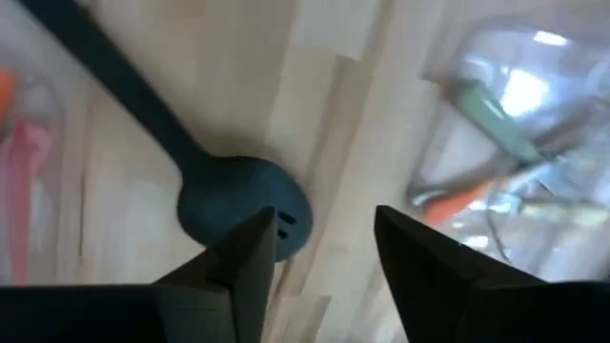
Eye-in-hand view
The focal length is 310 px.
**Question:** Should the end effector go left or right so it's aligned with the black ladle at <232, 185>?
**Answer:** Left

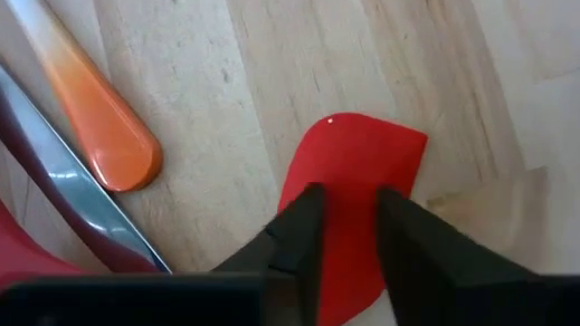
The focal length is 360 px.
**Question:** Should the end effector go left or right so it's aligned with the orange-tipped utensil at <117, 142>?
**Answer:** Left

